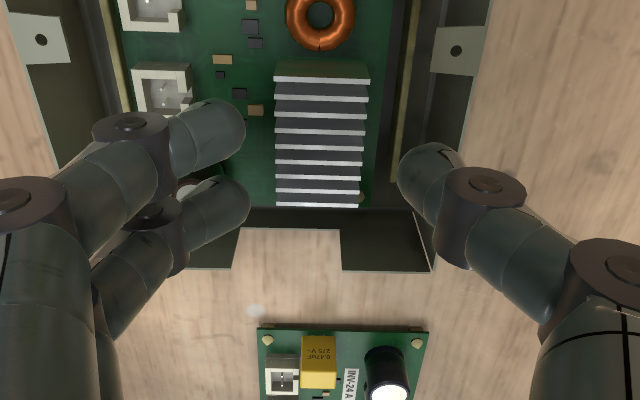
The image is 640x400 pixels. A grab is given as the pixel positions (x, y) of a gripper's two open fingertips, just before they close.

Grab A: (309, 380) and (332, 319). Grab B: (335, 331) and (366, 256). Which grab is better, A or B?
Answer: A

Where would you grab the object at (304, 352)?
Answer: [[281, 351], [354, 352]]

